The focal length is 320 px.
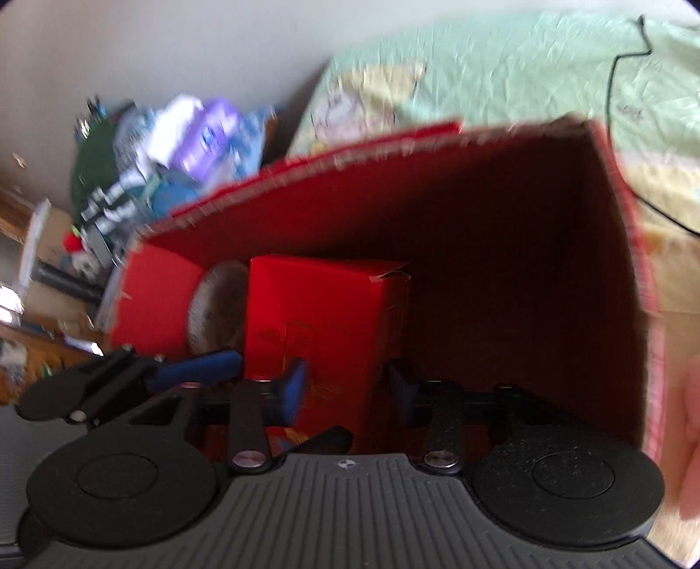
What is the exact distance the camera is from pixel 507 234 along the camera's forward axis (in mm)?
151

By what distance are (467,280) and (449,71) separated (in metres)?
0.254

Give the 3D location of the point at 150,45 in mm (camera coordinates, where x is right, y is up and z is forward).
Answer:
(-379, 458, 410)

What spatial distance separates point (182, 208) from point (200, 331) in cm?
11.2

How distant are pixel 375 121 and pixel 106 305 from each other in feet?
2.059

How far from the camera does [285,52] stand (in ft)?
1.447

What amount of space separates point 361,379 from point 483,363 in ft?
0.316

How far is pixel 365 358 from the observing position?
0.418ft

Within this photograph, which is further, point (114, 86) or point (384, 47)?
point (114, 86)

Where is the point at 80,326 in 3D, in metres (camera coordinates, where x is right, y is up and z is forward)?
(-0.927, -0.145, 0.844)

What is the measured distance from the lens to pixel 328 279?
13.6cm

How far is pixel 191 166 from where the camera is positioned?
456 millimetres

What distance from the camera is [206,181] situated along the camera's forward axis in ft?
1.580

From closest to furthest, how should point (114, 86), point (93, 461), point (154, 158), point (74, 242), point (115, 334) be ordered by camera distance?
1. point (93, 461)
2. point (115, 334)
3. point (154, 158)
4. point (114, 86)
5. point (74, 242)

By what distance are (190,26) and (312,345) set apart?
0.586 meters

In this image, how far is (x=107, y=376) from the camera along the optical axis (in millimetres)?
131

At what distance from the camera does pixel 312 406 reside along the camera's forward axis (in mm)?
137

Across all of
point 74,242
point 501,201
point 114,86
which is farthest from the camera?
point 74,242

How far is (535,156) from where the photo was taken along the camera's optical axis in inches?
3.83

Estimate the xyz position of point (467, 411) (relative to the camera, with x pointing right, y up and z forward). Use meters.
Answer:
(0.034, -0.036, 0.084)

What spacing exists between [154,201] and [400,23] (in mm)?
501

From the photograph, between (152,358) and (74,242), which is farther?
(74,242)

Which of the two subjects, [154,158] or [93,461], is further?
[154,158]
